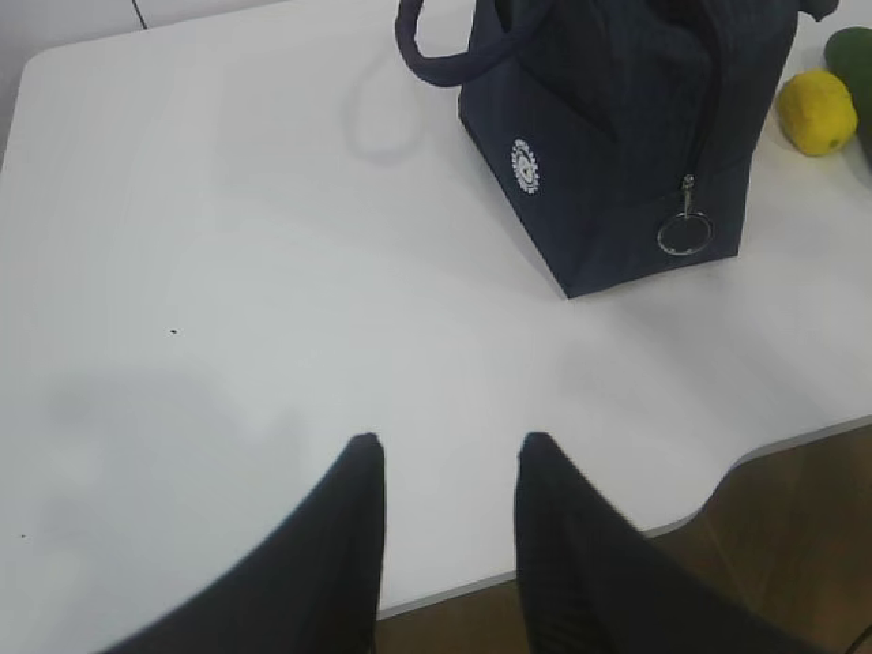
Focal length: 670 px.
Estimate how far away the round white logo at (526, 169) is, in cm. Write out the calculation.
True size ≈ 3.6 cm
Edge pixels: (516, 139), (534, 192)
Size in pixels = √((534 − 516)² + (192 − 139)²) = 56 px
Distance = focal length × true size / size in pixels = 670 × 3.6 / 56 = 43.1 cm
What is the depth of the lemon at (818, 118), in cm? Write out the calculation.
True size ≈ 6.2 cm
Edge pixels: (803, 72), (830, 151)
Size in pixels = √((830 − 803)² + (151 − 72)²) = 83 px
Distance = focal length × true size / size in pixels = 670 × 6.2 / 83 = 50.0 cm
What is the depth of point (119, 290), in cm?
45.9
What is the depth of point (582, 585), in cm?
7.4
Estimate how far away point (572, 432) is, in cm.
38.1
